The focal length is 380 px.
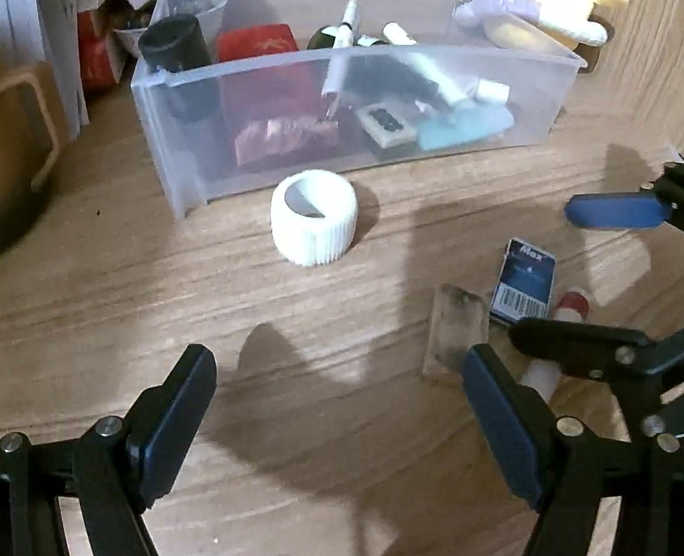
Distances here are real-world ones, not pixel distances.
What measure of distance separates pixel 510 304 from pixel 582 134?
8.38 inches

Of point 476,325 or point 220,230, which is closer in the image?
point 476,325

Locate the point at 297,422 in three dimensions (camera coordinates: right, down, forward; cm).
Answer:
(-1.6, 5.2, 12.9)

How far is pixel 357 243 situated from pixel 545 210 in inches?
4.65

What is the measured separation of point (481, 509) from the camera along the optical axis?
0.111 m

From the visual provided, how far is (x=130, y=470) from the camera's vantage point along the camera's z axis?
64 millimetres

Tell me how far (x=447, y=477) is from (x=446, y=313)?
0.208 feet

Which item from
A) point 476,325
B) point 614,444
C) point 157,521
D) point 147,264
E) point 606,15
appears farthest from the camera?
point 606,15

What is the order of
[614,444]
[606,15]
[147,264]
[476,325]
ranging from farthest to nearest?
[606,15] > [147,264] > [476,325] > [614,444]

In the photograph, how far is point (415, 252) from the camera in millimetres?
175

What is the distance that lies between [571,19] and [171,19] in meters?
0.349

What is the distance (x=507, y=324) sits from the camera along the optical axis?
0.492 feet

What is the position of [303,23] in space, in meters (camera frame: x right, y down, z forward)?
(-0.030, -0.201, 0.249)

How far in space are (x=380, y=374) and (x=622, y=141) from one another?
31.7 centimetres

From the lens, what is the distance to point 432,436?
12.7 cm

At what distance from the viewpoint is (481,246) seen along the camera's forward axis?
7.06 inches

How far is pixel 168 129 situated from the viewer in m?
0.136

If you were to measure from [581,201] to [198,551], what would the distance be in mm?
229

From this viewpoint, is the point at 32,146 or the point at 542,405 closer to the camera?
the point at 542,405

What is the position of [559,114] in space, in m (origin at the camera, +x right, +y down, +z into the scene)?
(0.195, -0.142, 0.271)

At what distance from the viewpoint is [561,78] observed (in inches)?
7.27

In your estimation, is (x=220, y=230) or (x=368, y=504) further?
(x=220, y=230)

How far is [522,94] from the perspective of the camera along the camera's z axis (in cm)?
18.9
